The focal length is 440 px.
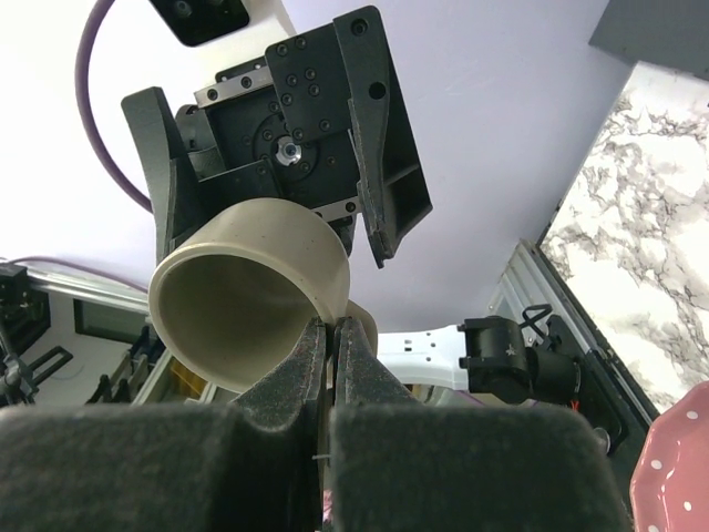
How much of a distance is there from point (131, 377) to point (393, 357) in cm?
278.2

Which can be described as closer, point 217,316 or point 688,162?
point 217,316

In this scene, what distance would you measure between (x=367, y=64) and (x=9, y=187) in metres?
0.80

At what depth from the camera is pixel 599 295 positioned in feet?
1.72

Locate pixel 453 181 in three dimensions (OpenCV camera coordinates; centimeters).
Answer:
(15.7, -14.5, 71.4)

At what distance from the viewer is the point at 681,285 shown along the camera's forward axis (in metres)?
0.41

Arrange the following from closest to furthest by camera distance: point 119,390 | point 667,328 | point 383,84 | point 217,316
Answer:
point 217,316, point 383,84, point 667,328, point 119,390

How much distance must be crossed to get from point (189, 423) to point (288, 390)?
0.05m

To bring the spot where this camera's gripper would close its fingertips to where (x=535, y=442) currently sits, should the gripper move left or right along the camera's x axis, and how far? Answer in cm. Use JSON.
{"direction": "right", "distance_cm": 1.9}

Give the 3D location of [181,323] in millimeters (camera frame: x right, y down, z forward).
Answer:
(-65, 20, 159)

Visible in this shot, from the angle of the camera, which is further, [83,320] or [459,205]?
[83,320]

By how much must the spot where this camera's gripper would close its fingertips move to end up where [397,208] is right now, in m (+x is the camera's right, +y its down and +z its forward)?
(0.024, -0.047, 0.052)

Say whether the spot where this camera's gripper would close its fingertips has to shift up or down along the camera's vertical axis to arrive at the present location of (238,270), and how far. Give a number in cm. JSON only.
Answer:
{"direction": "up", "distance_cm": 1.9}

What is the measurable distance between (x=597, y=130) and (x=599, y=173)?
118mm

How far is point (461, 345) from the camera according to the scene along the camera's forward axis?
0.50 m

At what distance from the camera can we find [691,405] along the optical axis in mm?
308

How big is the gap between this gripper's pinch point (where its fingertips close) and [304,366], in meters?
0.05

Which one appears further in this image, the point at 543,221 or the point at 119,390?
the point at 119,390

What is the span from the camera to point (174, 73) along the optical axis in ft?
2.01

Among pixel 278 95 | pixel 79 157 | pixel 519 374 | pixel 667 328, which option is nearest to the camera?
pixel 278 95

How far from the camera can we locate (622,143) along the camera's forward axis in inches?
21.63

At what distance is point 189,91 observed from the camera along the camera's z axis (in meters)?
0.62

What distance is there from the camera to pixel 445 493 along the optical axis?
2.9cm

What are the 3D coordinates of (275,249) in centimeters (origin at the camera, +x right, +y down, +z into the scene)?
(-2.5, -0.6, 13.2)

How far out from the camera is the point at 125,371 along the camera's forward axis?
281.8cm

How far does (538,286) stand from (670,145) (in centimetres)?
26.3

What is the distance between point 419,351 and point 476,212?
32.6 cm
